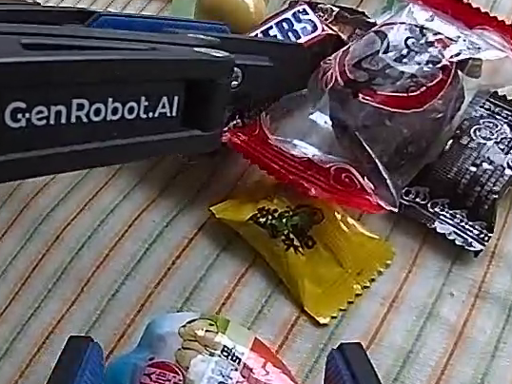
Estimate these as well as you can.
The width across the yellow packet works out to 1 in.
The distance between the camera and the yellow packet comes out to 6 in.
